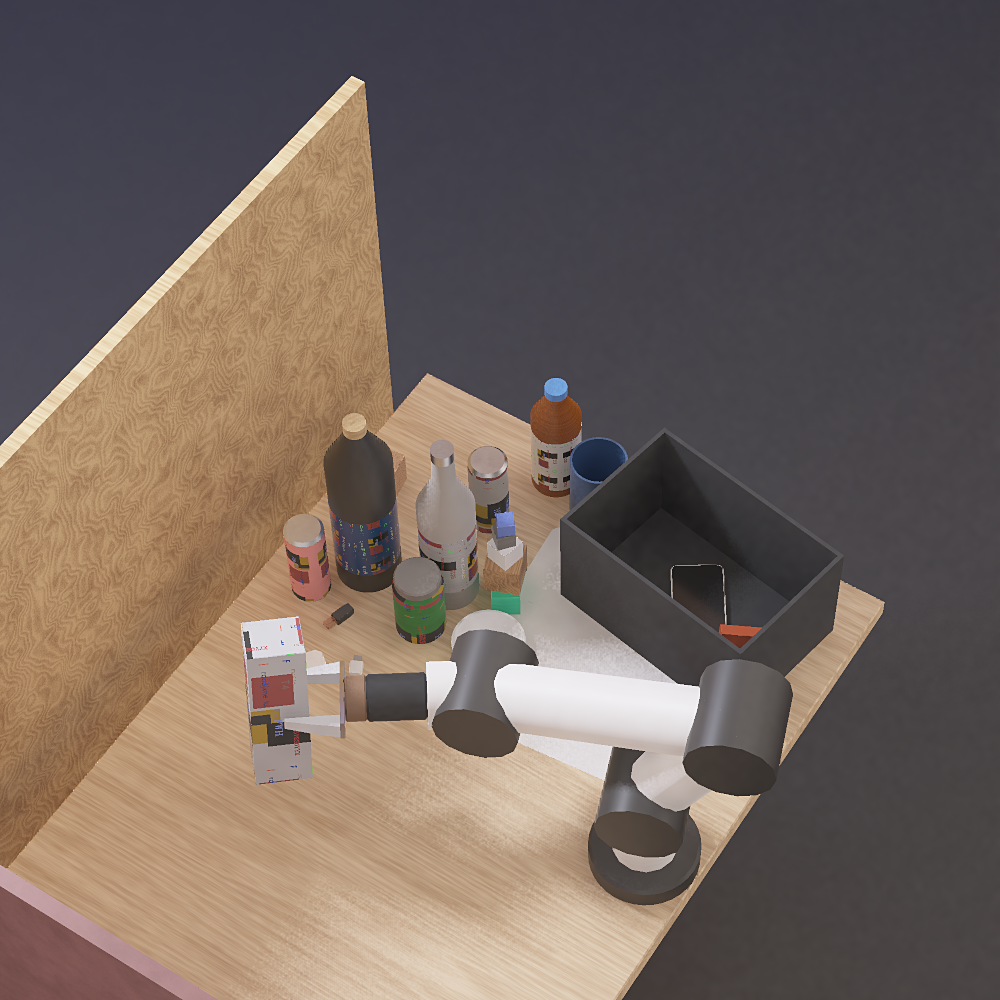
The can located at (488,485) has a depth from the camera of 341 cm.
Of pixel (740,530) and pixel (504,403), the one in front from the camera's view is pixel (740,530).
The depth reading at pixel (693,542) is 349 cm.
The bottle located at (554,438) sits 343 cm from the camera.
